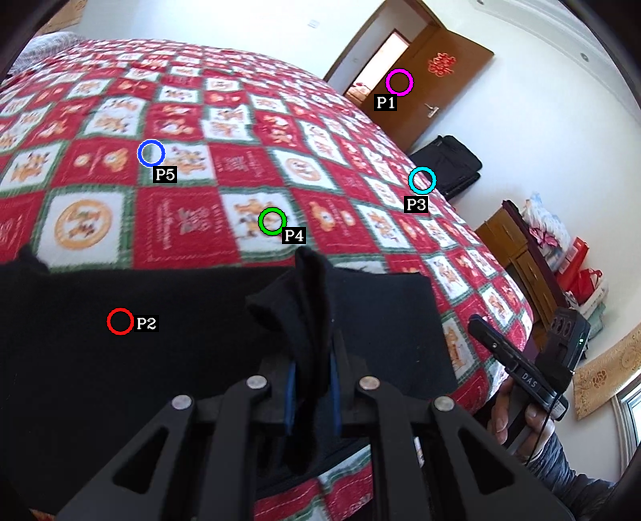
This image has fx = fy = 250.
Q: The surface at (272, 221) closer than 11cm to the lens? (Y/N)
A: N
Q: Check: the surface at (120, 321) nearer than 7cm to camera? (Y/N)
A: N
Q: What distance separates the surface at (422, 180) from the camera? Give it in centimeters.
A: 72cm
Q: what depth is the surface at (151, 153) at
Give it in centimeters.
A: 20cm
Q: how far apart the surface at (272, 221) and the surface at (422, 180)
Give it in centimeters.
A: 68cm
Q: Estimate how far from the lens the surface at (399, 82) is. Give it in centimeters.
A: 206cm
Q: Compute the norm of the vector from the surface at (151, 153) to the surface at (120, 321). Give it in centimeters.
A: 20cm
